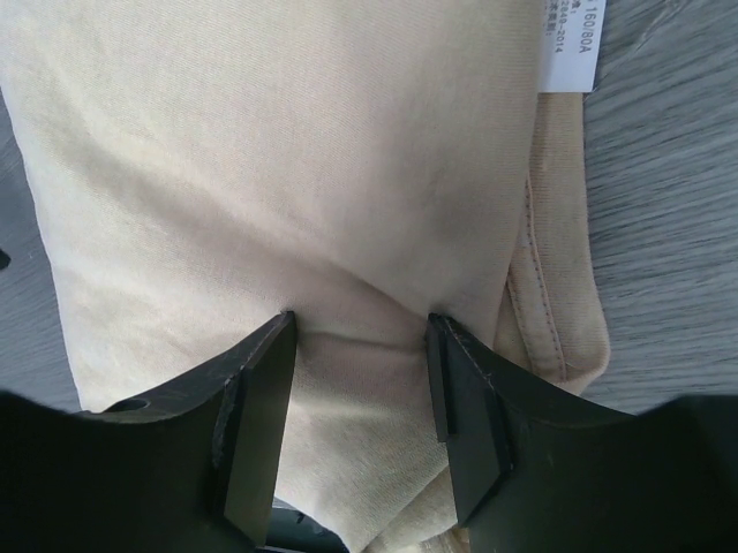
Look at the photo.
Which side of the frame, left or right, is free of the tan cloth @ <239, 161>?
[A] left [B] right
B
To tow the tan cloth @ <239, 161> closer to the centre of the photo, which side of it should the rope be tied to, left or right?
[A] left [B] right
B
